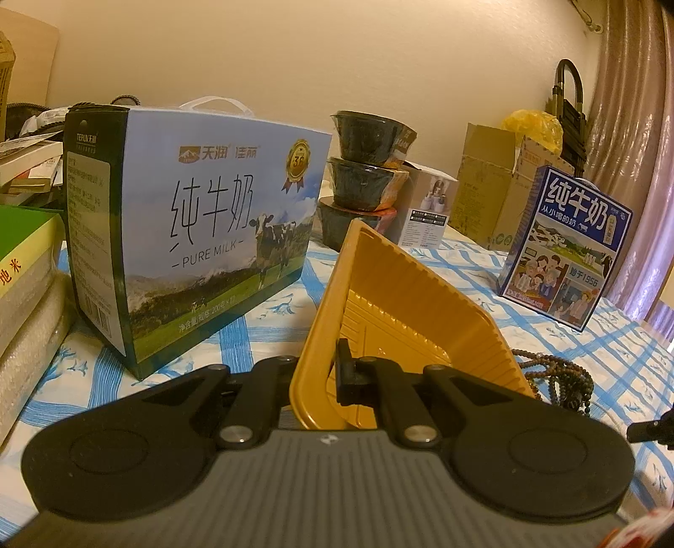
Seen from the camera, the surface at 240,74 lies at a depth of 90.5 cm.
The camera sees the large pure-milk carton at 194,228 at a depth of 21.4 cm.
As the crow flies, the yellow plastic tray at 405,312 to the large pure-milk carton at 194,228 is 23.3 cm.
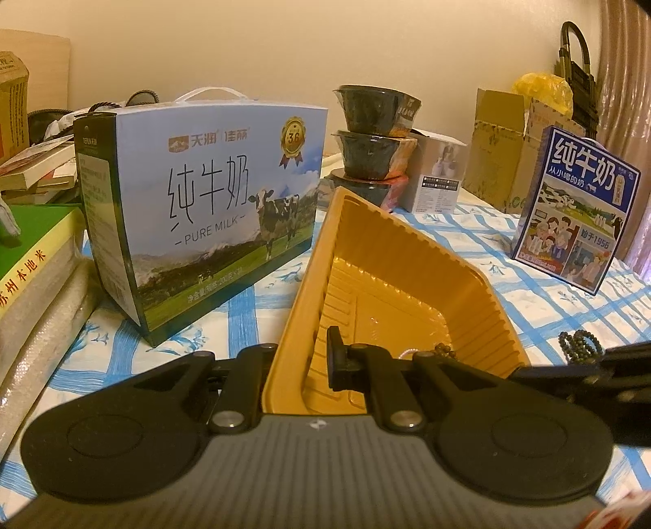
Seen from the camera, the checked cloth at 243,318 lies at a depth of 29.3 cm.
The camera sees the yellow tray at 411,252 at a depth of 32.1 cm.
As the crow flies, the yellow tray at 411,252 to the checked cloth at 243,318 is 19.0 cm.
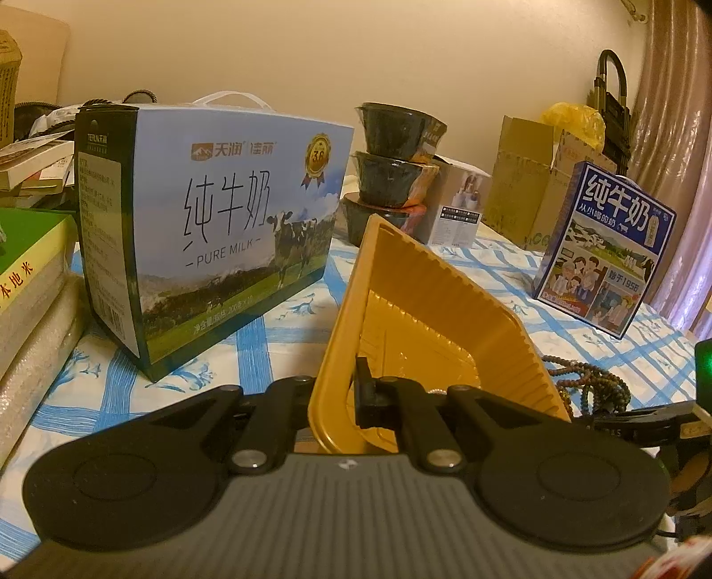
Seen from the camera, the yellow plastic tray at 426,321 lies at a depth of 34.4 cm.
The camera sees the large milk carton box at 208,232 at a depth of 22.5 cm.
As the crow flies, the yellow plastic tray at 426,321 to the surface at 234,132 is 25.8 cm.
